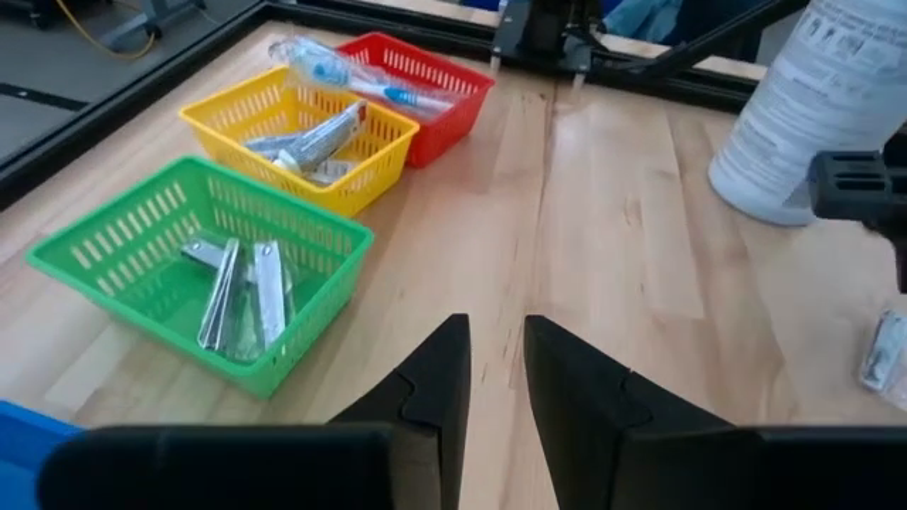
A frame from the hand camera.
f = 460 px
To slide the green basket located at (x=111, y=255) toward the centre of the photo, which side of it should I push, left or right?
left
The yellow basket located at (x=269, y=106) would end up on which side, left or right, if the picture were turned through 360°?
left
